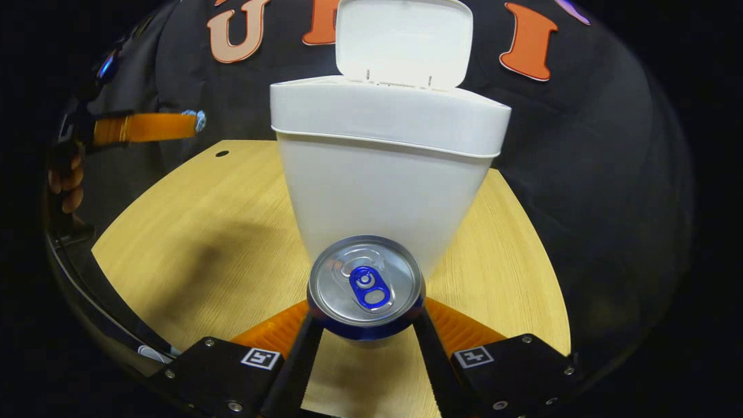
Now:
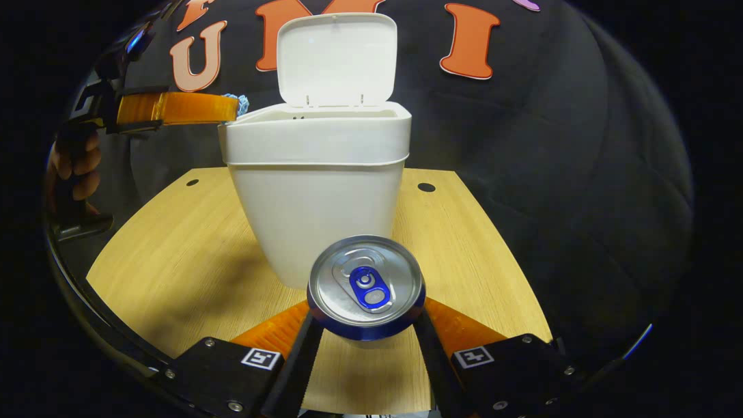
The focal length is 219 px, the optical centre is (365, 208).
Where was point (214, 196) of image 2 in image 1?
[245, 169]
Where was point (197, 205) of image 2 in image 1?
[224, 178]
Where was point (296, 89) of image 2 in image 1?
[355, 62]
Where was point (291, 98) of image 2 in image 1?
[349, 71]
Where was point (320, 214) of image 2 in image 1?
[386, 204]
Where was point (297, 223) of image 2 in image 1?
[354, 211]
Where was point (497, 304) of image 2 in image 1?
[531, 315]
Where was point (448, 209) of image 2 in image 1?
[493, 208]
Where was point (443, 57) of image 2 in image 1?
[503, 52]
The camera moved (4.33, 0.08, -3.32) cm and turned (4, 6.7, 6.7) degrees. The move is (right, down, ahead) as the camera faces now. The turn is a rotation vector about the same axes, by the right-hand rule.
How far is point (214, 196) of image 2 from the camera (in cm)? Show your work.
In image 1: (245, 169)
Lens distortion: too large to triangulate
Depth by eye: about 55.9 cm
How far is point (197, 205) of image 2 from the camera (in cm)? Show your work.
In image 1: (224, 178)
Lens distortion: too large to triangulate
Depth by eye: about 51.5 cm
